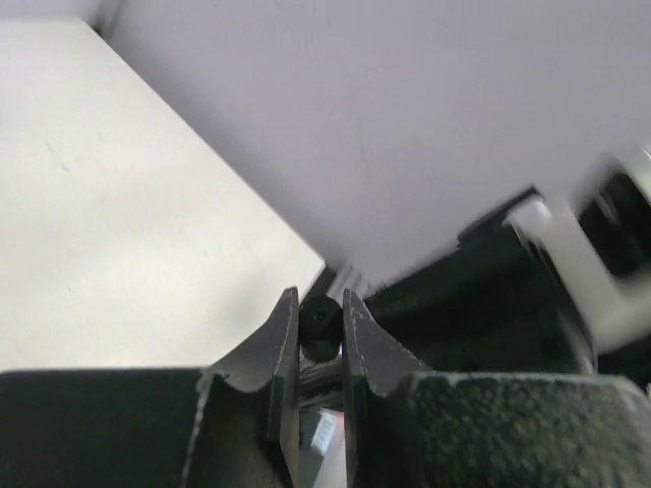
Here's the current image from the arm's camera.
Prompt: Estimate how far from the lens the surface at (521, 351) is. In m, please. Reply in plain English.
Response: Looks like 0.157m.

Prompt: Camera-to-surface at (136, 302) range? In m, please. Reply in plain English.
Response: Depth: 0.549m.

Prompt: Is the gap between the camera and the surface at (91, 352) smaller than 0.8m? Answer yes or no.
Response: Yes

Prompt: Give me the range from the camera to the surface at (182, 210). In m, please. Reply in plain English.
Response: About 0.689m from the camera.

